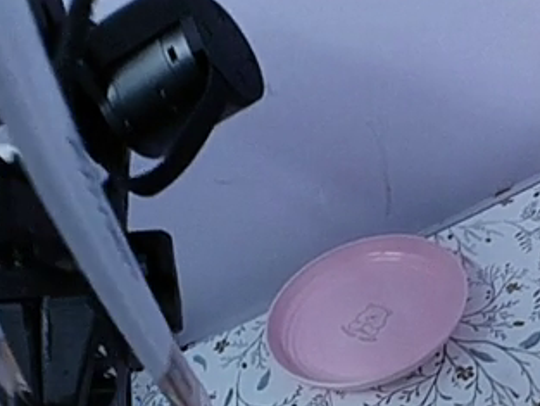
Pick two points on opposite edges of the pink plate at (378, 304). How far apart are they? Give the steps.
Real span ≈ 19.6 cm
Edges: (271, 351), (465, 273)
Apparent span = √((465 − 271)² + (351 − 273)²) = 209 px
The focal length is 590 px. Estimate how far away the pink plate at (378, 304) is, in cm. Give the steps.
Distance from the camera = focal length × real span ÷ apparent span = 590 × 19.6 ÷ 209 = 55.3 cm
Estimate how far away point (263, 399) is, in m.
0.53
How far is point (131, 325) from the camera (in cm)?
11.7
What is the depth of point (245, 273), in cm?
68.6
